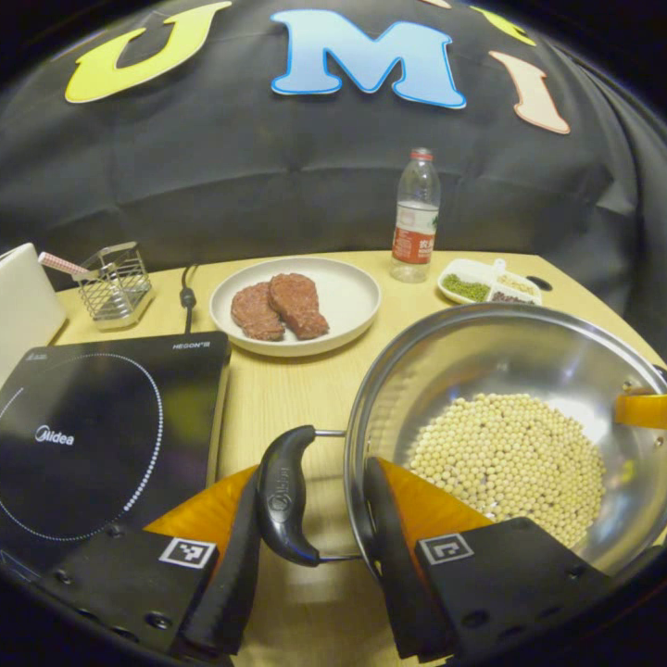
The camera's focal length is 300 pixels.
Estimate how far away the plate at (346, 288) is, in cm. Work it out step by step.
Real span ≈ 21.3 cm
Edge pixels: (209, 306), (378, 306)
Span in the image = 378 - 209 = 169 px
Depth = focal length × real span / span in the image = 300 × 21.3 / 169 = 37.8 cm
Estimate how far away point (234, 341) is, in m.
0.30
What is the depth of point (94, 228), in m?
0.42
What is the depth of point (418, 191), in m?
0.34
